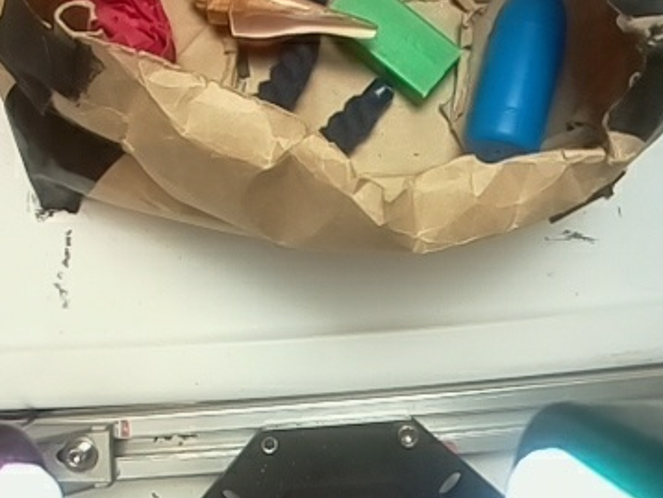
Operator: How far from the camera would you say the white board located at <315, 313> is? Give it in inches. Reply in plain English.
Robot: The camera sees the white board located at <315, 313> at a depth of 11.0 inches.
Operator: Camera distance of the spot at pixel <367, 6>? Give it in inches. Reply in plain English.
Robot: The camera is separated from the spot at pixel <367, 6> by 10.9 inches.
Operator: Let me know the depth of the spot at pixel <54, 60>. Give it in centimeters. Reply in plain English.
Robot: The distance from the camera to the spot at pixel <54, 60> is 17.4 centimeters.
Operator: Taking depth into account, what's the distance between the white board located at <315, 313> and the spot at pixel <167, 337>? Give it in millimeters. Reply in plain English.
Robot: The white board located at <315, 313> and the spot at pixel <167, 337> are 68 millimeters apart.
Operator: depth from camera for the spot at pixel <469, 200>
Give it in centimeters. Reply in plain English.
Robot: Looking through the camera, the spot at pixel <469, 200> is about 19.1 centimeters away.
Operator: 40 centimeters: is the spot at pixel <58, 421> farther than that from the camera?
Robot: No
